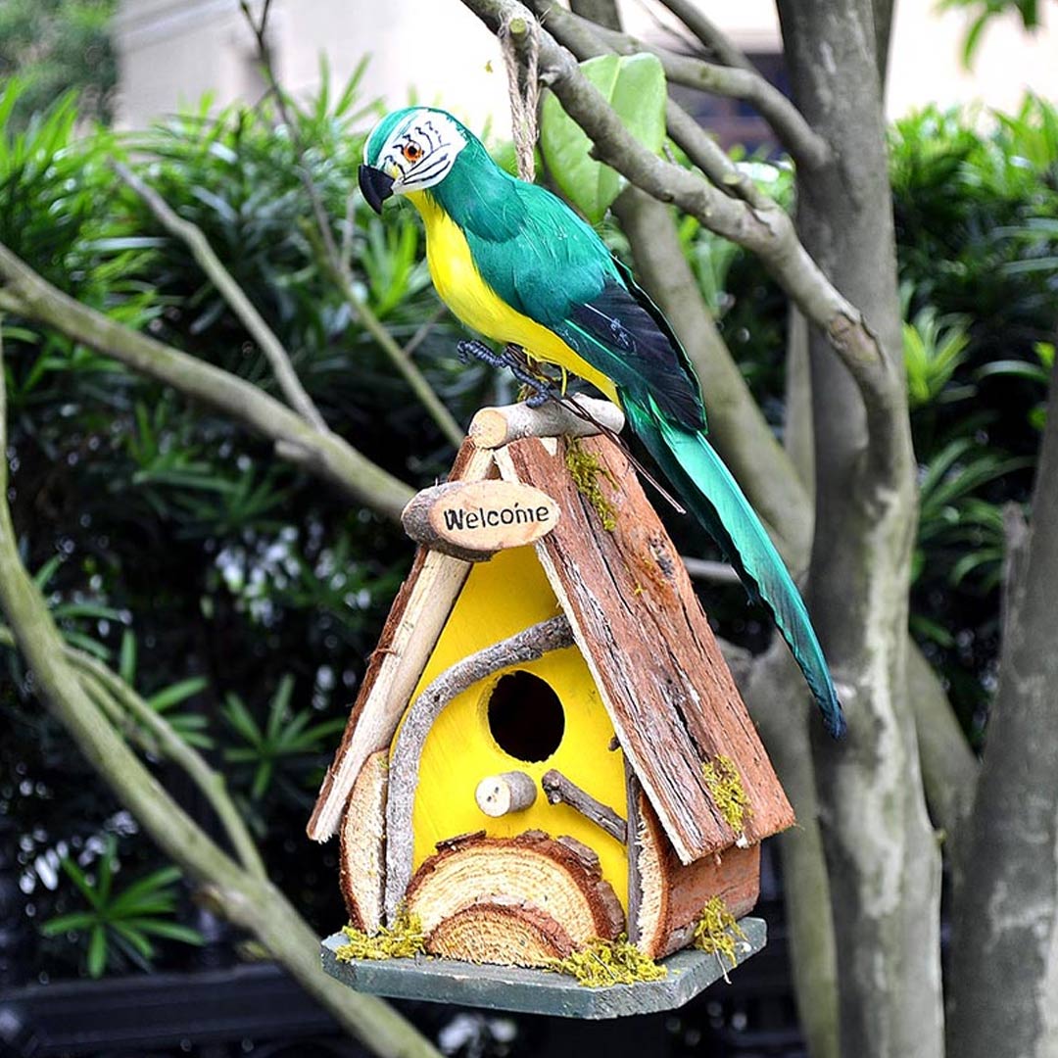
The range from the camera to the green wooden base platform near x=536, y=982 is 91.6 cm.
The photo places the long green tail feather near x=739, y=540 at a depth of 87.5 cm.
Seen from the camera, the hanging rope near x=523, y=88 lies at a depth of 90.5 cm.
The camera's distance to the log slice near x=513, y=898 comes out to 94.4 cm.
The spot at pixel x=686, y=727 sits 94.5 cm from the camera.
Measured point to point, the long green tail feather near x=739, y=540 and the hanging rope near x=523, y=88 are 20.7 cm apart.
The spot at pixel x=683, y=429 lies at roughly 88.0 cm from the camera.
